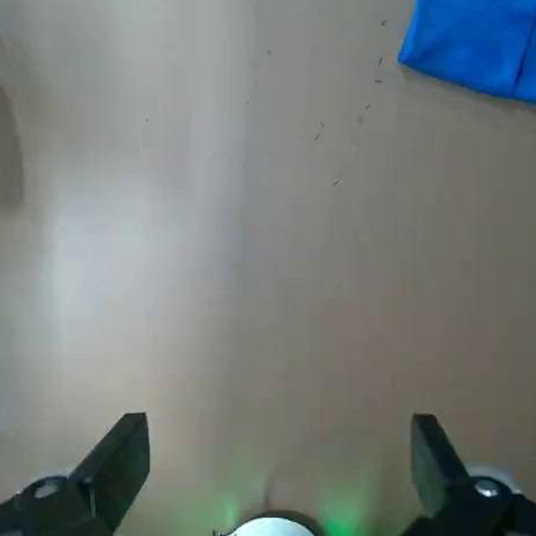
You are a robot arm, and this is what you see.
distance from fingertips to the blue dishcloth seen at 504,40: 17.6 in
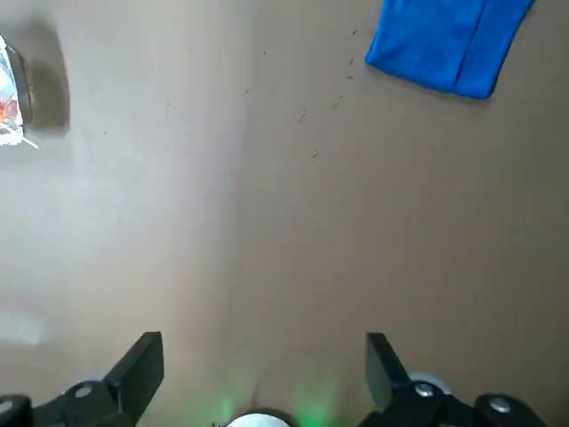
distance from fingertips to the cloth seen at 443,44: 17.5 in
